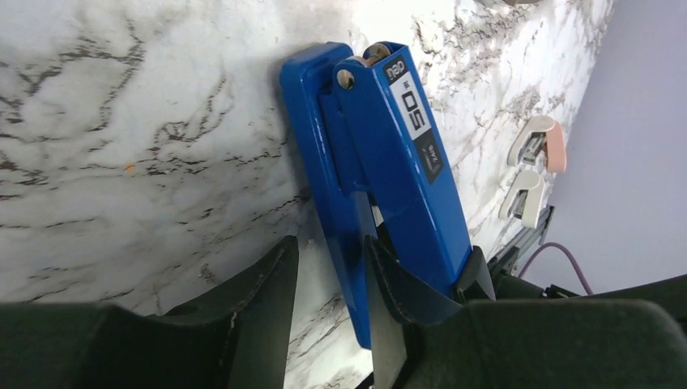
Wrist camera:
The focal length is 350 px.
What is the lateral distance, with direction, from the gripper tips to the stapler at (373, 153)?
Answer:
Right by 1.5 cm
